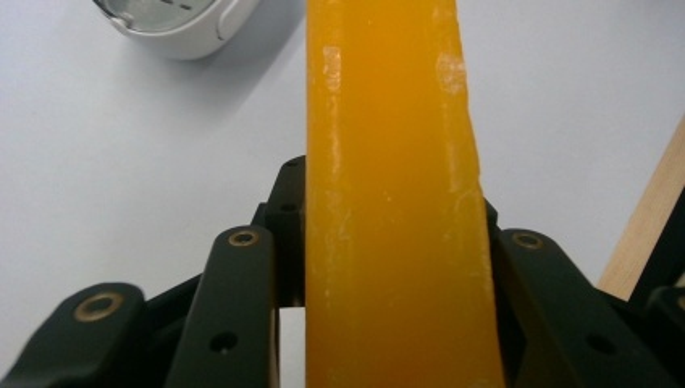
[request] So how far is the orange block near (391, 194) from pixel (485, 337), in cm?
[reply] Roughly 3.2 cm.
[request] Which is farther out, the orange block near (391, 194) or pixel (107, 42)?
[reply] Pixel (107, 42).
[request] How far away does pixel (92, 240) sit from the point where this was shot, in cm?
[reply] Roughly 20.5 cm.
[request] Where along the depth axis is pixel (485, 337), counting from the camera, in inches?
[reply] Roughly 2.6 in.
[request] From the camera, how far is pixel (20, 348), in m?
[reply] Roughly 0.191 m.
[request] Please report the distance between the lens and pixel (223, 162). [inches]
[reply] Roughly 8.6 in.
